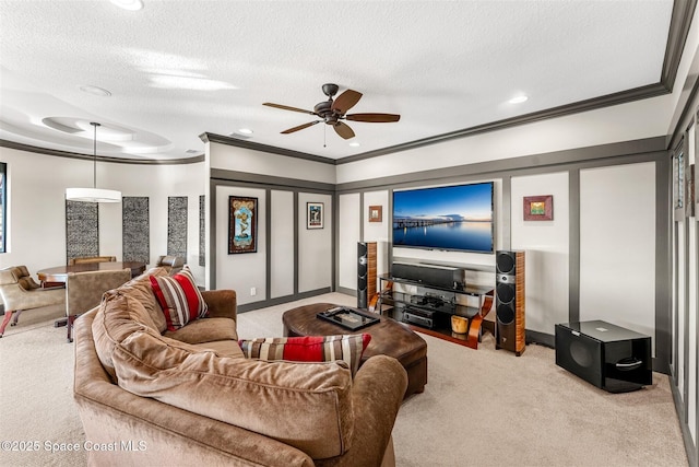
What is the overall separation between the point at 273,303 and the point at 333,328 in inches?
103

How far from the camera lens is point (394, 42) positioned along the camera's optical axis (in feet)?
7.01

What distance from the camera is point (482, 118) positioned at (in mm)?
3596

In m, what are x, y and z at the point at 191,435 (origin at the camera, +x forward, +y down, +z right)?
(0.82, 0.54, -0.42)

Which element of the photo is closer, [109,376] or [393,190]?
[109,376]

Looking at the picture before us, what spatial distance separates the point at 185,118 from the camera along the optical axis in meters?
3.66

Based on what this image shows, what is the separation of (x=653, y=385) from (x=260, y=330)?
12.6 ft

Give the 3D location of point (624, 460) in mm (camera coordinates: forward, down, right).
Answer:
(1750, 1302, 1575)

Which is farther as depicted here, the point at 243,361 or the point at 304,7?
the point at 304,7

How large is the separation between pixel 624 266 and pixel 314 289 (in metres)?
4.26

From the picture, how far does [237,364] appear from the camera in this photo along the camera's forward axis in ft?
3.07

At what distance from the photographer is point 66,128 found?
4348 mm

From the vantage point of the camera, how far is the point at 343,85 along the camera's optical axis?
277 centimetres

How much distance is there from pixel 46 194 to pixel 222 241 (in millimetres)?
3416

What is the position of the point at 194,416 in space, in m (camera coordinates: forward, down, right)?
(0.87, 0.52, -0.44)

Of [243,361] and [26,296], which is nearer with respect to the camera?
[243,361]

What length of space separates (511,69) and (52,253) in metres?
7.14

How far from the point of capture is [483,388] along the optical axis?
2.50 m

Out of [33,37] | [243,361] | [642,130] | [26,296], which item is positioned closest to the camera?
[243,361]

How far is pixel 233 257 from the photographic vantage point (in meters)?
4.53

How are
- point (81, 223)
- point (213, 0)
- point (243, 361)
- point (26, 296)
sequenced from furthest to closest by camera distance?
point (81, 223) → point (26, 296) → point (213, 0) → point (243, 361)

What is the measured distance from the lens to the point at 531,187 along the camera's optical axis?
3.46 metres

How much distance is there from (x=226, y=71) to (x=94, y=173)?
482 centimetres
